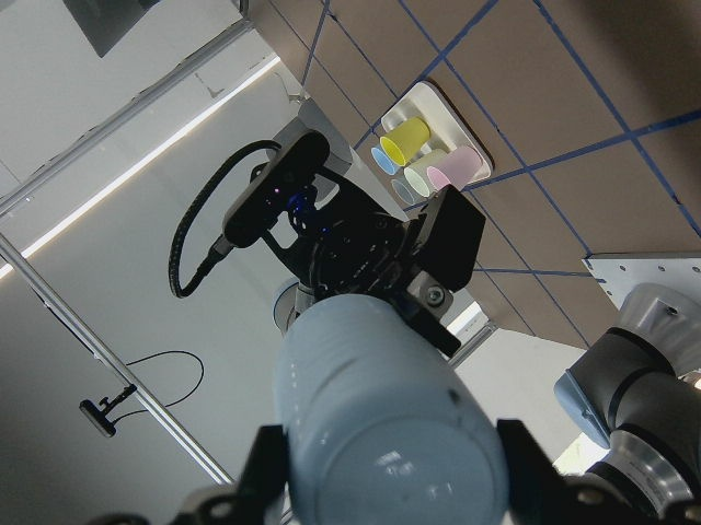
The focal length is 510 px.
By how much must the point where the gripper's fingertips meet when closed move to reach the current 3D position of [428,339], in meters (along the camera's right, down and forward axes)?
(0.017, -0.029, 0.034)

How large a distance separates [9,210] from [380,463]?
1.608 metres

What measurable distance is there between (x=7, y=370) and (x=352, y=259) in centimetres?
262.5

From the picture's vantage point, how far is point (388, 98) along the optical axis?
43.59 inches

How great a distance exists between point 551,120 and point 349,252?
1.834 ft

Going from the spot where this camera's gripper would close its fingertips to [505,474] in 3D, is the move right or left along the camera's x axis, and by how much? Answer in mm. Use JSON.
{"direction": "right", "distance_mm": 28}

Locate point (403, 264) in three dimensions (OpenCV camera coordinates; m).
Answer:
(0.022, 0.002, 0.240)

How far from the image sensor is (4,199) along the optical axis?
1392mm

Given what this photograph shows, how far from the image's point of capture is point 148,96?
4.524 feet

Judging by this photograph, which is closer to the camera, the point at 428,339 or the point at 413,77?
the point at 428,339

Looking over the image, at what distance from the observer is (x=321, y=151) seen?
31.0cm

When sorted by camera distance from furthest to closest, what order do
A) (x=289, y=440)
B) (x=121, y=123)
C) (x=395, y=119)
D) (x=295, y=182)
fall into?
(x=121, y=123)
(x=395, y=119)
(x=295, y=182)
(x=289, y=440)

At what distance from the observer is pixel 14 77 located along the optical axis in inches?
86.55

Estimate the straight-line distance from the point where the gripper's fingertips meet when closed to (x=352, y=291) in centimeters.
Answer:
12.3

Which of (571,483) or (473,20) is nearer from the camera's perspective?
(571,483)

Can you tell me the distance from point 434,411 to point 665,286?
0.785 meters

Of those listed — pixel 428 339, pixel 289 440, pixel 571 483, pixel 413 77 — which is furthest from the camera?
pixel 413 77

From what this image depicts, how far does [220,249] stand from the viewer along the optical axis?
361 mm

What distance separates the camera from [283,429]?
0.488ft

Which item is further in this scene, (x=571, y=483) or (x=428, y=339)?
(x=428, y=339)

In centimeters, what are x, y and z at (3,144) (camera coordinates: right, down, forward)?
(-156.8, -50.8, 223.5)

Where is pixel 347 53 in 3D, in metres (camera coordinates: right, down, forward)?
(-0.020, -0.451, 1.107)

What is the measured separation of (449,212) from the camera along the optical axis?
0.243 meters

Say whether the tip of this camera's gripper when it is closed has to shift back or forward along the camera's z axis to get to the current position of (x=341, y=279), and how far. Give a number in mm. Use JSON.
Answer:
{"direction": "forward", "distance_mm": 135}

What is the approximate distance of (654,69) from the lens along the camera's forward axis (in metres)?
0.540

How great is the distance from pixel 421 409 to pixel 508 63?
70.0 centimetres

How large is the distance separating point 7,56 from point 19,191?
120.6cm
